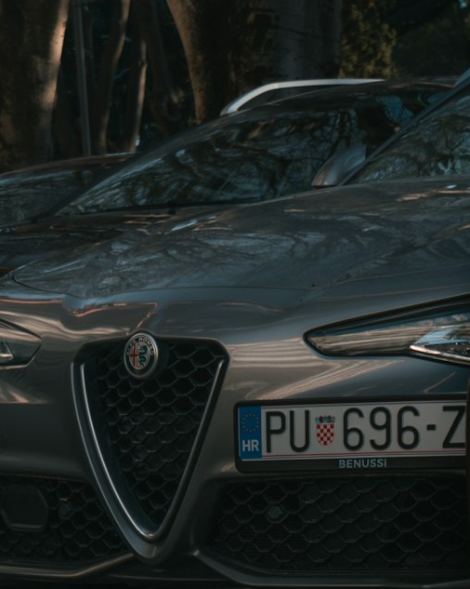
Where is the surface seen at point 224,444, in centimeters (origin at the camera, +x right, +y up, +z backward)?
(-2, -31, -382)

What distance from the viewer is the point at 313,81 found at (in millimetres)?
8313

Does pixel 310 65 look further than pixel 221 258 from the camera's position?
Yes

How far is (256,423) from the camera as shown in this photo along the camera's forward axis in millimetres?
3796

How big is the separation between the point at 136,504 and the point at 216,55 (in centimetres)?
825

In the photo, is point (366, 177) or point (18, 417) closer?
point (18, 417)

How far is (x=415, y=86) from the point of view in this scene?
692cm

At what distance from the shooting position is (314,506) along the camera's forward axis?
12.5 ft

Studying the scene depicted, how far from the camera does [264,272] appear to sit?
404 cm

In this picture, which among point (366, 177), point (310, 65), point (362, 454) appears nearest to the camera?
point (362, 454)

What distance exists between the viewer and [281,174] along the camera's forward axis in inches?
250

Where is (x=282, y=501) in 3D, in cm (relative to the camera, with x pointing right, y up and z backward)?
(10, -44, -385)

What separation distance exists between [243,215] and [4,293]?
24.7 inches

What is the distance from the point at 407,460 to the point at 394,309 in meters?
0.32

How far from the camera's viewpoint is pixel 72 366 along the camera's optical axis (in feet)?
13.5

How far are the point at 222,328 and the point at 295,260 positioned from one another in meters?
0.28

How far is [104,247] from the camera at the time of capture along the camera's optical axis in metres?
4.62

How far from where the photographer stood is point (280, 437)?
3784 mm

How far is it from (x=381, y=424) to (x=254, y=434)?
0.27 m

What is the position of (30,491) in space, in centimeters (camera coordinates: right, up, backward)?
(-48, -46, -426)

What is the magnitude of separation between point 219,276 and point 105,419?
406 mm

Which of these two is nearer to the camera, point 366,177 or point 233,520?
point 233,520

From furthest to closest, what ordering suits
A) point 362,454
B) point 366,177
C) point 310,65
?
point 310,65, point 366,177, point 362,454
